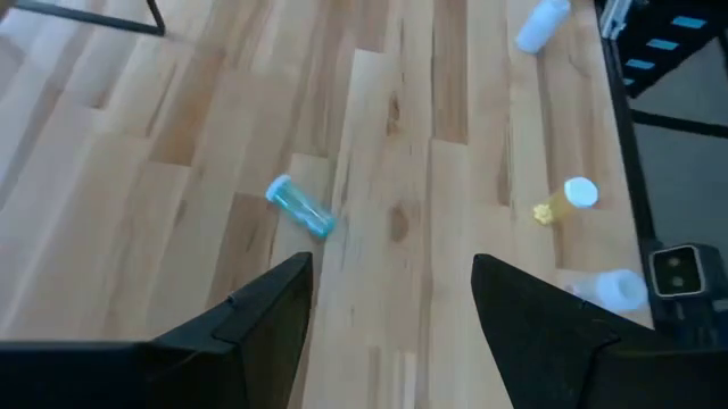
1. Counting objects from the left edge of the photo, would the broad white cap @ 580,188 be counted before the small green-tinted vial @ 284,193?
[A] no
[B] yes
A
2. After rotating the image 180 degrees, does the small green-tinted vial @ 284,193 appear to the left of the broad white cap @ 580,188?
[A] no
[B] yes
A
